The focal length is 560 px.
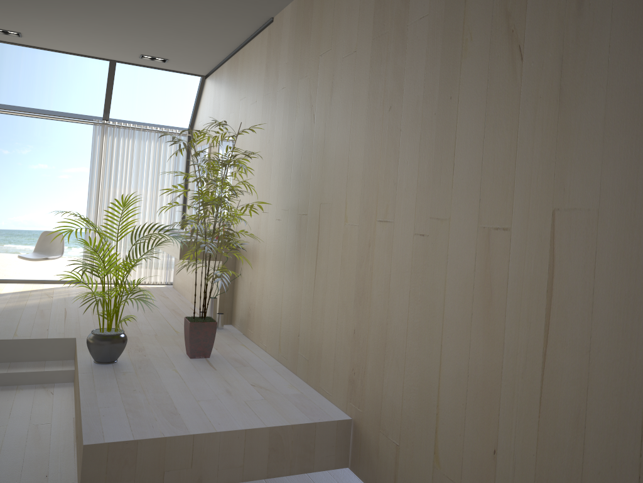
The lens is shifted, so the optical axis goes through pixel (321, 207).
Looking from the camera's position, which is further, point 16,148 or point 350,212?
point 16,148

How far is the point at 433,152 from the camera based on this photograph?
2.53m

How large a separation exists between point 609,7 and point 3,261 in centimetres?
1723

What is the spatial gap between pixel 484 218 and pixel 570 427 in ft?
2.61

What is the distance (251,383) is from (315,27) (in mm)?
2443

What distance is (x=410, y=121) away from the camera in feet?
8.93

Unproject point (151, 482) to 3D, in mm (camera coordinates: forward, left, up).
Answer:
(2587, 794, -1276)

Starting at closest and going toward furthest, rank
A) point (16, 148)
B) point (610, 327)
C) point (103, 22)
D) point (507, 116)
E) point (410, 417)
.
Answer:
1. point (610, 327)
2. point (507, 116)
3. point (410, 417)
4. point (103, 22)
5. point (16, 148)

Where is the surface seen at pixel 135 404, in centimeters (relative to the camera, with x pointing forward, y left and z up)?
(301, 101, -106)

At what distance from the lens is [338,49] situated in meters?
3.54

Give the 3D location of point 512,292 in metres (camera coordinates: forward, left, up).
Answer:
(2.03, -0.70, -0.31)

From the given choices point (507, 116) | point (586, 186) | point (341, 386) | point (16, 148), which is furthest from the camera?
point (16, 148)

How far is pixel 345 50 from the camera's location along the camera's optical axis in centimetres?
344

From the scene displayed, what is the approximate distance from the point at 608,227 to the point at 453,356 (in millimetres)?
885

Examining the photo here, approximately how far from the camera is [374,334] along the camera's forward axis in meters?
2.89

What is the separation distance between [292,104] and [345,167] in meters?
1.08

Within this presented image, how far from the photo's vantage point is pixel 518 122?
2062mm

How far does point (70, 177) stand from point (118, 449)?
1543 centimetres

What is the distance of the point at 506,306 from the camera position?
6.73ft

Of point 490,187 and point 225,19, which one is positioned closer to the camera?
point 490,187

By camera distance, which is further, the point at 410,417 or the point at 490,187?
the point at 410,417

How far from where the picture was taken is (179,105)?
56.6ft

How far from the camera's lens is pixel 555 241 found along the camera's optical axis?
6.13 feet
